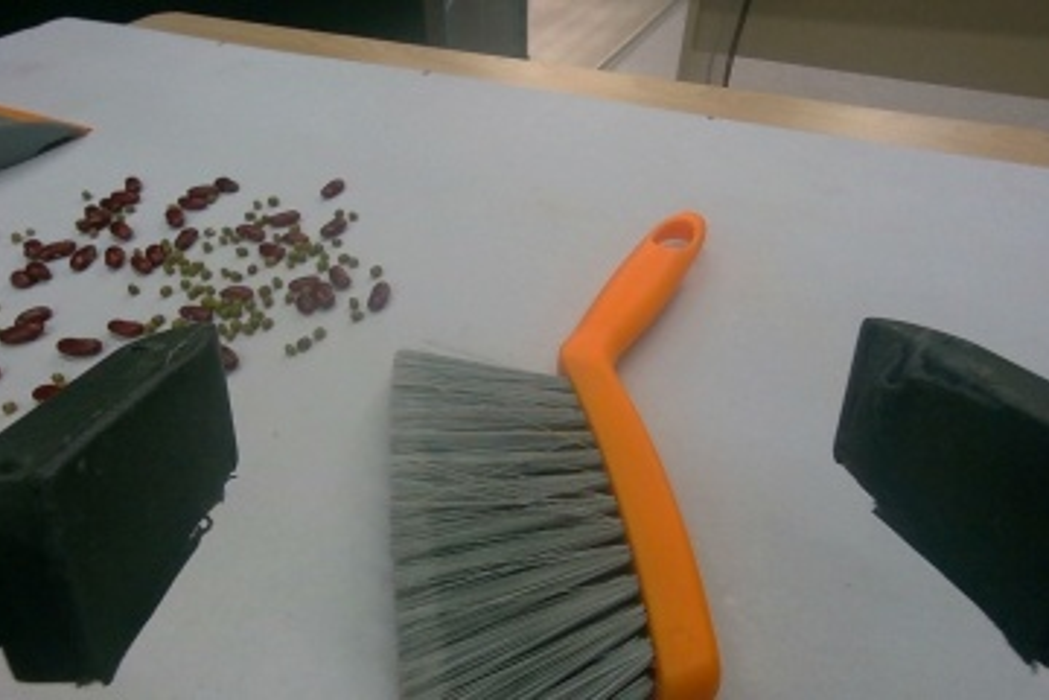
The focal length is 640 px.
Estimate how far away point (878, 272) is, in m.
0.269
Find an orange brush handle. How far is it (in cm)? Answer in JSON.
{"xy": [633, 298], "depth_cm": 23.9}
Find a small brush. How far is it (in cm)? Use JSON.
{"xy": [552, 605], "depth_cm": 16.0}
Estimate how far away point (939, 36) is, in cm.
120.4
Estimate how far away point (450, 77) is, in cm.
44.8
